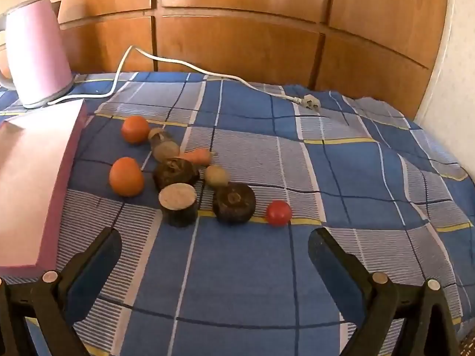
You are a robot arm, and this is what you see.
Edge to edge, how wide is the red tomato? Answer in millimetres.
Approx. 26 millimetres.
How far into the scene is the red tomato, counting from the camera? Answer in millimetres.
Approx. 205 millimetres.
